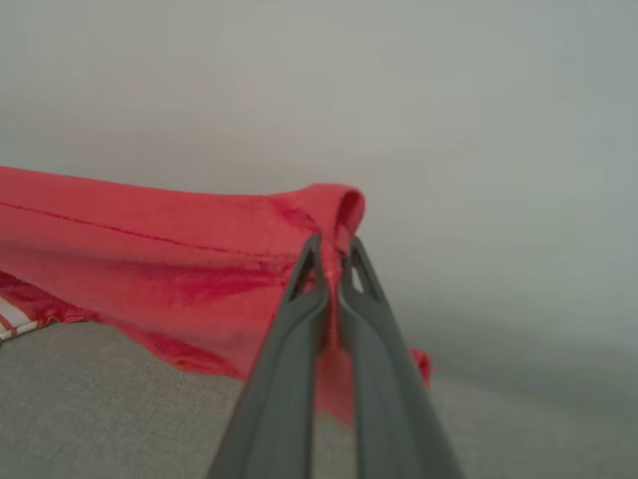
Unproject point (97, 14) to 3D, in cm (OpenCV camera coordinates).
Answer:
(-15.2, -15.4, 24.4)

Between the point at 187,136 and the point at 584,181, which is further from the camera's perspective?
the point at 187,136

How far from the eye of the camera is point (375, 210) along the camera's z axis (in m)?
0.304

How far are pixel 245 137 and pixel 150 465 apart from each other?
0.222m

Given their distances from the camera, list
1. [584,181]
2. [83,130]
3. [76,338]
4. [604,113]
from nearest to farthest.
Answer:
[604,113], [584,181], [76,338], [83,130]

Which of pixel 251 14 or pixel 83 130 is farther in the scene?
pixel 83 130

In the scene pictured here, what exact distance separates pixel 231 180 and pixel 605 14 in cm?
27.4

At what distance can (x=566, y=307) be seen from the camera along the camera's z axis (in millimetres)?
329

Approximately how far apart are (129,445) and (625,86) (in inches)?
13.84

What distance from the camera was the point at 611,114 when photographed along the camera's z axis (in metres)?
0.210

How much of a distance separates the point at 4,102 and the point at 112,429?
0.985ft

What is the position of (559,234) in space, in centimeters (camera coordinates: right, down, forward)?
(18.6, -0.4, 27.8)

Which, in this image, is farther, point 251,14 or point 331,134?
point 331,134

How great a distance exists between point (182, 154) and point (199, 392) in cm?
18.9

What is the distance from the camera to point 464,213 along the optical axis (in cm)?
28.5

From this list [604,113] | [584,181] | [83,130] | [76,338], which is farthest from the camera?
[83,130]

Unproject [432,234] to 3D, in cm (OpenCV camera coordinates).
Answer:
(9.5, -0.5, 30.7)

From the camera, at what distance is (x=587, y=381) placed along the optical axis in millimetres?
386

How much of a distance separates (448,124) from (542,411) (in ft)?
0.671

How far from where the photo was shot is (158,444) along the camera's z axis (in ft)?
0.709

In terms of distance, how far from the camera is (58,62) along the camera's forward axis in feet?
0.915

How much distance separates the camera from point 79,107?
0.305m

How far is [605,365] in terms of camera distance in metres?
0.368
